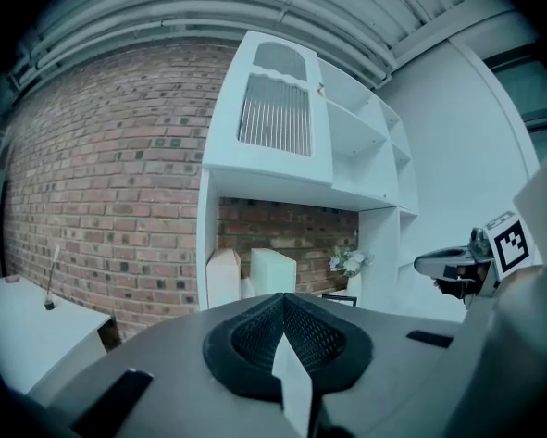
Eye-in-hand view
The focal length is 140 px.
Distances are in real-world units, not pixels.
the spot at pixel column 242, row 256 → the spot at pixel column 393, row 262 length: 0.64 m
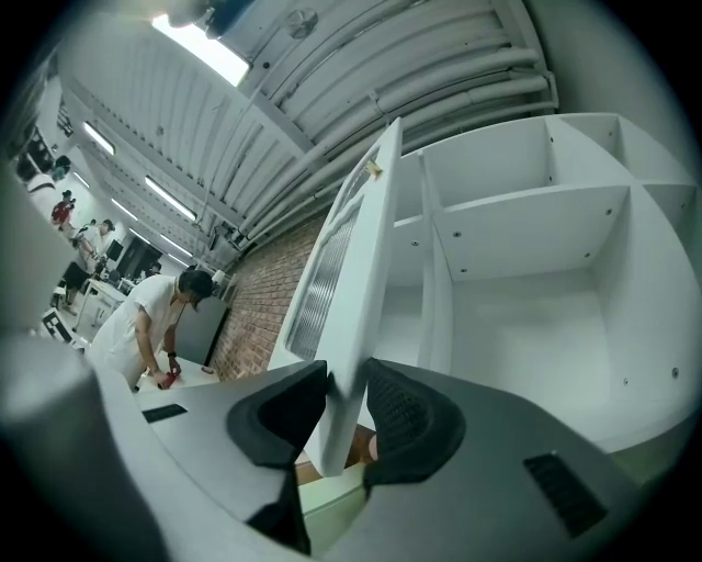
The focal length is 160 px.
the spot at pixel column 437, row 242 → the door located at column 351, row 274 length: 0.20 m
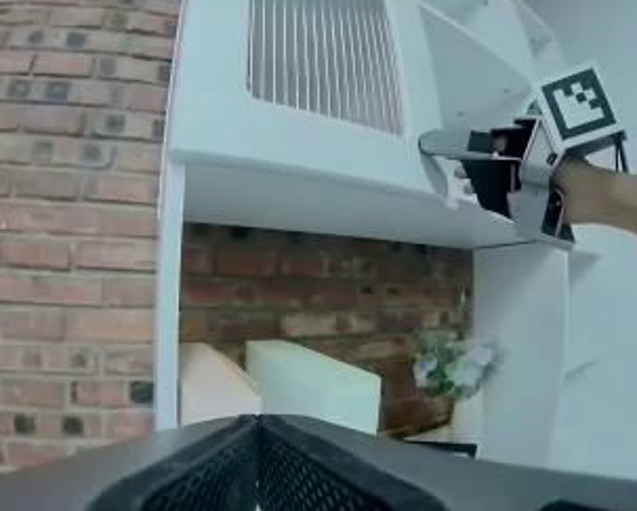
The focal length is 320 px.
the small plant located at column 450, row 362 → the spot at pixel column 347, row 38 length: 0.59 m
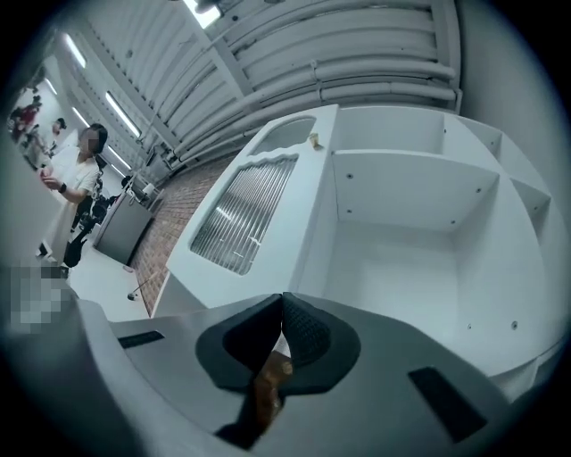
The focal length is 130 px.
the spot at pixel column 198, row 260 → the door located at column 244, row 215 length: 0.11 m
